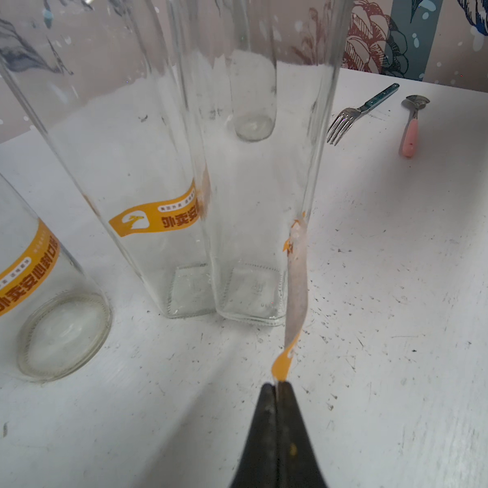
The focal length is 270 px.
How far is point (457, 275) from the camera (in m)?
0.242
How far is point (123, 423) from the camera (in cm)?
18.0
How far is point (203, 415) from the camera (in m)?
0.181
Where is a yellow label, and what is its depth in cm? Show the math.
Position in the image: (172, 214)
Edge pixels: (118, 234), (196, 201)
Apparent span = sqrt((196 - 118)^2 + (234 - 201)^2) = 85 px
Real span: about 4.5 cm
Depth = focal length * real span / apparent span = 270 * 4.5 / 85 = 14.3 cm
